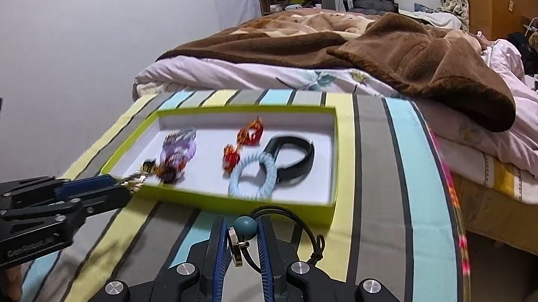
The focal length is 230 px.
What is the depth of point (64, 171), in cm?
110.6
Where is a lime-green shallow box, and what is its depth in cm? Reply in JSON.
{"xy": [202, 195], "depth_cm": 21.2}
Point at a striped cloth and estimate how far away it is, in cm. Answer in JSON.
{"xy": [397, 231], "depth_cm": 16.6}
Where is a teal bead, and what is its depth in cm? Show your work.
Location: (244, 226)
Edge pixels: (240, 216), (251, 238)
Size in pixels = √((251 − 240)² + (238 − 216)²) = 25 px
True size ≈ 1.3 cm
Distance = focal length × true size / size in pixels = 230 × 1.3 / 25 = 12.0 cm
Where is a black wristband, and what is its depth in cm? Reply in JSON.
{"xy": [299, 169], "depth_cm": 22.9}
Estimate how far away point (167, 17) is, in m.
1.36
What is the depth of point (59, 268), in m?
0.20
